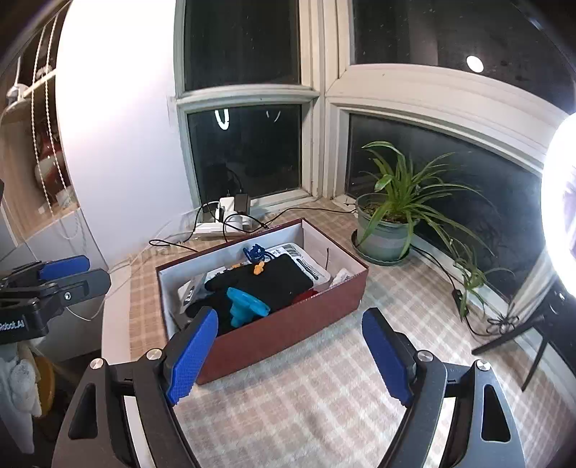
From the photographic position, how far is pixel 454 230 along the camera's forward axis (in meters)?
0.38

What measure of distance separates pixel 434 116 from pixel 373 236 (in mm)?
299

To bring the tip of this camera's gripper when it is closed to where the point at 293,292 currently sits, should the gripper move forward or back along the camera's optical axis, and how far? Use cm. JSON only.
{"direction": "forward", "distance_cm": 19.4}

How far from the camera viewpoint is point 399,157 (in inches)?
12.54

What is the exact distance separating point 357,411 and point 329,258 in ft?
0.90

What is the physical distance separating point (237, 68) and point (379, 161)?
0.45 meters

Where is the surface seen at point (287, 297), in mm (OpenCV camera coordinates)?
(-3, 69, 314)

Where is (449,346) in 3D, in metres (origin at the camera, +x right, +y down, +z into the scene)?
(0.288, 0.174, 0.296)

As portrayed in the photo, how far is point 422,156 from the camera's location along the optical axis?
436 mm

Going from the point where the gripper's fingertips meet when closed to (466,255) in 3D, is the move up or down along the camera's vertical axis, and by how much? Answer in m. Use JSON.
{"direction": "up", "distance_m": 0.025}

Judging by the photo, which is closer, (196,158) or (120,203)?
(120,203)

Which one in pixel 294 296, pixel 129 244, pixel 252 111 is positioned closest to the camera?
pixel 294 296

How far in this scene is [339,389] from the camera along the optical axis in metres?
0.27

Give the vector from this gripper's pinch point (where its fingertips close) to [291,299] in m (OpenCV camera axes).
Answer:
(0.003, 0.036, 0.190)

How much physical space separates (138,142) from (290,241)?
1.400 feet

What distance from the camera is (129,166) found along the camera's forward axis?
0.40m

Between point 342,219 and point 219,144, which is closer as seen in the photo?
point 219,144

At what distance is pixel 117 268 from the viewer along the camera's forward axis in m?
0.48

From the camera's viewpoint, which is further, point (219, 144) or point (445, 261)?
point (219, 144)

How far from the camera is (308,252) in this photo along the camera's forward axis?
47.9 cm

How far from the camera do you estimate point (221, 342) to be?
238 millimetres

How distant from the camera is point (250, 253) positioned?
0.39 metres

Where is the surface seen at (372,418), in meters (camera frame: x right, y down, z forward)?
(0.115, 0.232, 0.226)

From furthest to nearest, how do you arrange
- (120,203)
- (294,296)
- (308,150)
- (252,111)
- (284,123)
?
(308,150) > (284,123) > (252,111) > (120,203) > (294,296)

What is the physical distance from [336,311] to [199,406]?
26.0cm

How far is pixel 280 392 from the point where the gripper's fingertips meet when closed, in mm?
217

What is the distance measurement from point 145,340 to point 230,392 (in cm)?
19.2
